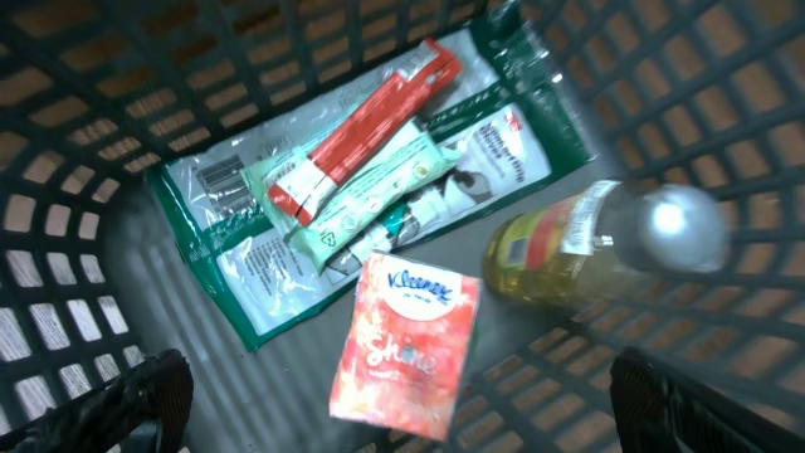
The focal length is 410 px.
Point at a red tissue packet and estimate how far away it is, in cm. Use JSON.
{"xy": [303, 189], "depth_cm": 24.9}
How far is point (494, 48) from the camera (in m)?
0.306
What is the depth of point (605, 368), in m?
0.207
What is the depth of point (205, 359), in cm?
27.0
